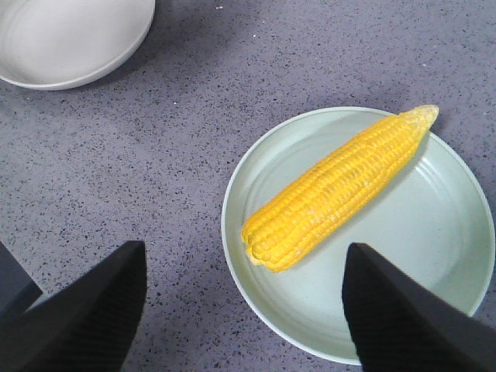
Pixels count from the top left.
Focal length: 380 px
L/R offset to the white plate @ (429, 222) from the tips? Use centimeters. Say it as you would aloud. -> Right fourteen centimetres.
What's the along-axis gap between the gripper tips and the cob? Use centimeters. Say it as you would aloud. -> Twelve centimetres.
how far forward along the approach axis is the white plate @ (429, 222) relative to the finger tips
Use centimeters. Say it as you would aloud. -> Sixteen centimetres.
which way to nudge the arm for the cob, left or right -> Right.
